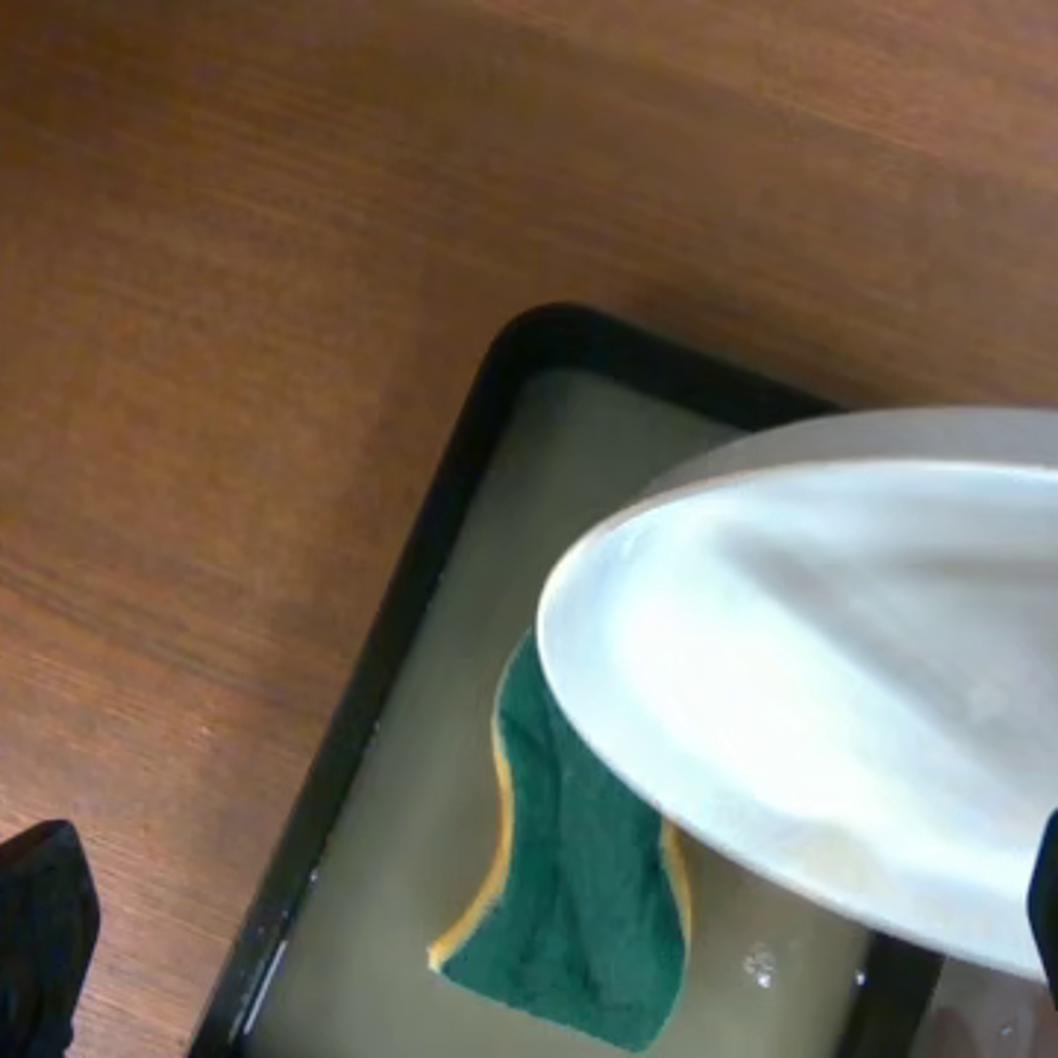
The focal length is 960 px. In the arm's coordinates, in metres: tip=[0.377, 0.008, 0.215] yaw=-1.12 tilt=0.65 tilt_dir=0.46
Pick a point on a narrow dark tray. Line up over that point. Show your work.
Narrow dark tray: at (556, 336)
Spot straight below the gripper: (569, 768)
Error right in the image: about -0.005 m
Error up in the image: about 0.139 m
Image right, in the arm's axes = (cos(yaw), sin(yaw)) = (cos(-1.12), sin(-1.12)) = (0.436, -0.900)
Image up, in the arm's axes = (-sin(yaw), cos(yaw)) = (0.900, 0.436)
Move = error right * image right + error up * image up = -0.005 * (0.436, -0.900) + 0.139 * (0.900, 0.436) = (0.123, 0.065) m
New position = tip + move = (0.377, 0.008) + (0.123, 0.065) = (0.500, 0.073) m
Distance to move = sqrt(0.123^2 + 0.065^2) = 0.139 m
Lined up already (within 0.02 m)? 0.139 >= 0.02, so no
